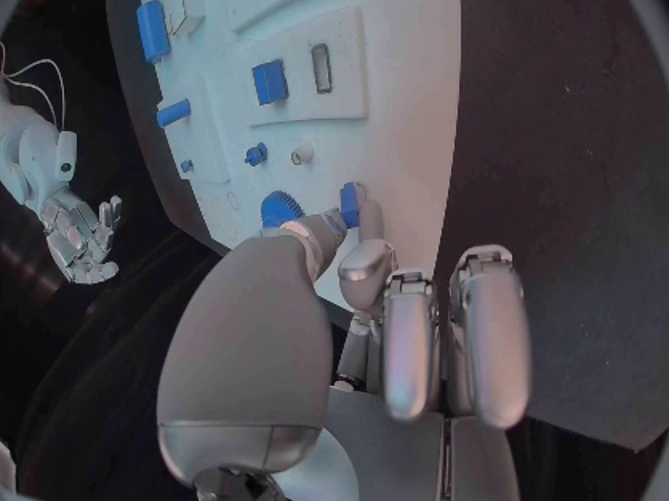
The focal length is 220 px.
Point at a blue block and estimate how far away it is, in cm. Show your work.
Position in the image: (269, 77)
Edges: (266, 62), (274, 101)
Size in the image = √((274 - 266)² + (101 - 62)²) = 40 px
True size ≈ 2.3 cm
Depth = focal length × true size / size in the image = 220 × 2.3 / 40 = 12.6 cm
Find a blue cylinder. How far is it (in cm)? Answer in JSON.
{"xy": [176, 111], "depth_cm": 18.6}
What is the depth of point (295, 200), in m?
0.208
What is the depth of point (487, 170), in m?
0.102
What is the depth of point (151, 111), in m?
0.291
